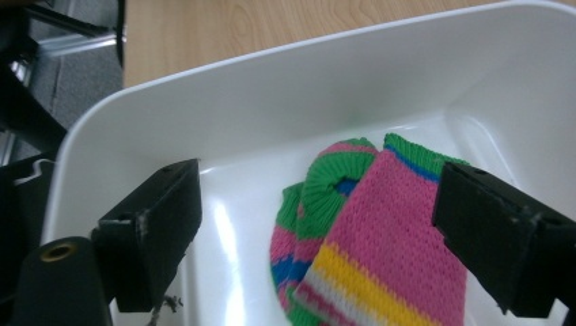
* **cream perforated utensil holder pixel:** cream perforated utensil holder not found
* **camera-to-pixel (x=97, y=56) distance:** 1074 mm
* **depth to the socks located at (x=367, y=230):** 162 mm
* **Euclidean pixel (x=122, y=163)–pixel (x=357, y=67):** 156 mm
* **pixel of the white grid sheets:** not found
